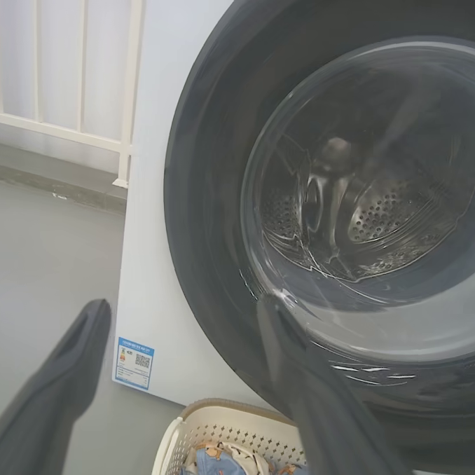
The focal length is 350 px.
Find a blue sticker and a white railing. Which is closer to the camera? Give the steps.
Blue sticker: pixel (132, 363), depth ≈ 62.1 cm
White railing: pixel (37, 71), depth ≈ 128.4 cm
Depths: 62.1 < 128.4
Answer: blue sticker
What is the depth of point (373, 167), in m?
0.42
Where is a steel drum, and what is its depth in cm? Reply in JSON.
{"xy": [375, 209], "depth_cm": 44.4}
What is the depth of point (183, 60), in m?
0.39
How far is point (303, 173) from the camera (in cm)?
43.8
